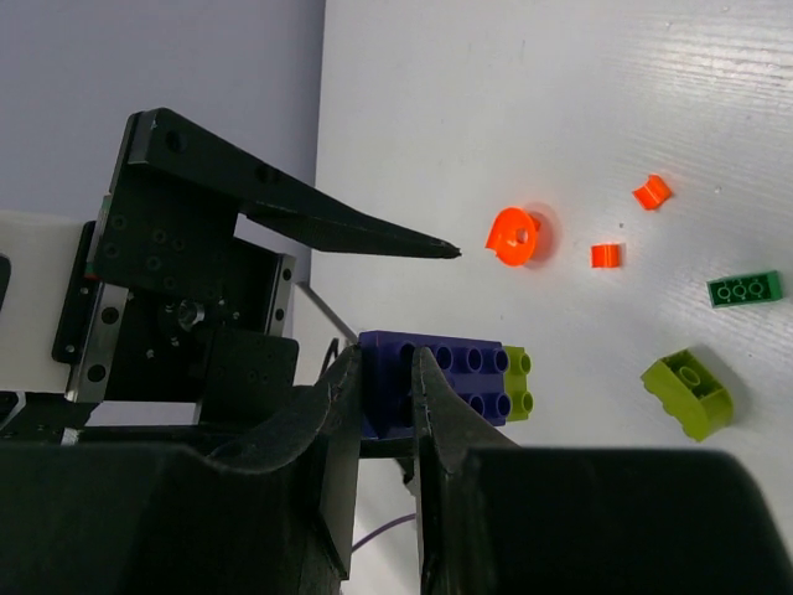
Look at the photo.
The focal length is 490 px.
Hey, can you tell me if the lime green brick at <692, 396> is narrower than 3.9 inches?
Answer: yes
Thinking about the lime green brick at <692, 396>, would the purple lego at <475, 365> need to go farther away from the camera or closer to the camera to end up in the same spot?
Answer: farther
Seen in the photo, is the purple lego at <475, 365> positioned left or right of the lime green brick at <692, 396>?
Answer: left
